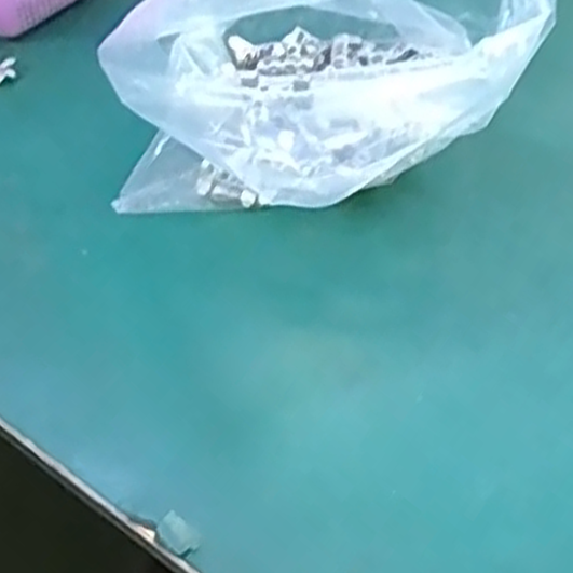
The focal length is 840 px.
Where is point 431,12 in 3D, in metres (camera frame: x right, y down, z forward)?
(0.069, -0.131, 0.395)

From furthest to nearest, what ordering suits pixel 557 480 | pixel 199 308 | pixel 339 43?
pixel 339 43 > pixel 199 308 > pixel 557 480

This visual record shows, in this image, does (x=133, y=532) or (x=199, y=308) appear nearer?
(x=133, y=532)

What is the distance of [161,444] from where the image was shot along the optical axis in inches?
13.30

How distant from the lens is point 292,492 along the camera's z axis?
0.319 m

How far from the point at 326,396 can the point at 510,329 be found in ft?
0.274

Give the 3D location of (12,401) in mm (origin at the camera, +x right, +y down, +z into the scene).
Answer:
(-111, 47, 353)

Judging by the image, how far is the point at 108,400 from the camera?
35.2 cm

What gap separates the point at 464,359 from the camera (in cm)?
34.7

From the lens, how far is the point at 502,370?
1.120 feet

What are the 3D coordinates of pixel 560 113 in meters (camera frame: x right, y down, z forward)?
(0.144, -0.091, 0.433)

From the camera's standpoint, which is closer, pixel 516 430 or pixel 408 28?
pixel 516 430

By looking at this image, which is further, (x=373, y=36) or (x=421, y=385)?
(x=373, y=36)

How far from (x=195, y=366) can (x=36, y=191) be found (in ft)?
0.463

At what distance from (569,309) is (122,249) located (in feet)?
0.678

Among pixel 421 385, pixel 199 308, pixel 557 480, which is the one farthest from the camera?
pixel 199 308

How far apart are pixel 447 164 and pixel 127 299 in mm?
168

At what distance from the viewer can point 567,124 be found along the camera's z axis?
0.427 m

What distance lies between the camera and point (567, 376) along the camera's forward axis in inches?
13.23

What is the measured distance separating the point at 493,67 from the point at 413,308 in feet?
0.353

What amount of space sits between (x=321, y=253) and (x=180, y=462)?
118 mm

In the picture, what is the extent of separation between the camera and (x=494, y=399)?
332 mm

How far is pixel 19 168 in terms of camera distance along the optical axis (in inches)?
17.50
